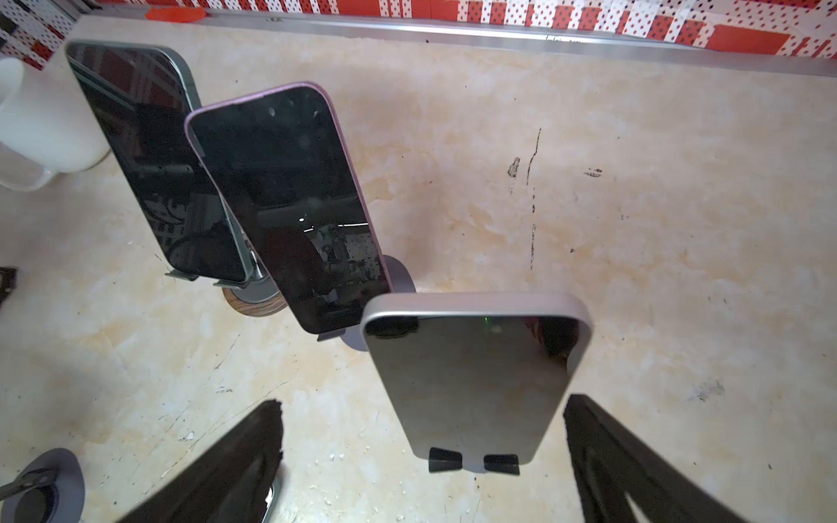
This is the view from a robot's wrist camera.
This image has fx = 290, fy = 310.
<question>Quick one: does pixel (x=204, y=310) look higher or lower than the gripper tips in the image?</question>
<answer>higher</answer>
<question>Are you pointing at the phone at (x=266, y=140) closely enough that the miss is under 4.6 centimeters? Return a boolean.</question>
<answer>false</answer>
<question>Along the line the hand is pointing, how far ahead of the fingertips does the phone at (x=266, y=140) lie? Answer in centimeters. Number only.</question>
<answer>9.3</answer>
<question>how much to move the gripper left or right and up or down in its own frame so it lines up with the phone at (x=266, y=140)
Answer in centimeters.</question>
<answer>8.0 left, 7.1 up</answer>
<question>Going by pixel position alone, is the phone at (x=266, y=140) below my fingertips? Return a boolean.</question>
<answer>false</answer>
